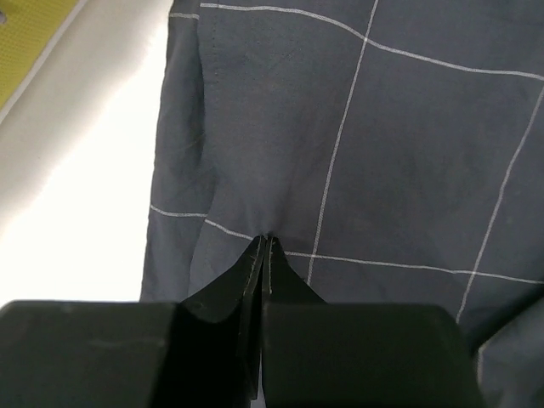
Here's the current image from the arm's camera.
Operator: Which is more close to camera, point (328,391) or point (444,97)?
Robot: Point (328,391)
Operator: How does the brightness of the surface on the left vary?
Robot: It is very bright and washed out towards the lower left, and dimmer towards the top.
Operator: Given 40 cm, is the point at pixel (399,153) nearer the camera than that? Yes or no?
Robot: Yes
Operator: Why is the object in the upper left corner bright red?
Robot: It is not red; it is yellow.
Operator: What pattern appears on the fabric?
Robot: Thin pale grid lines
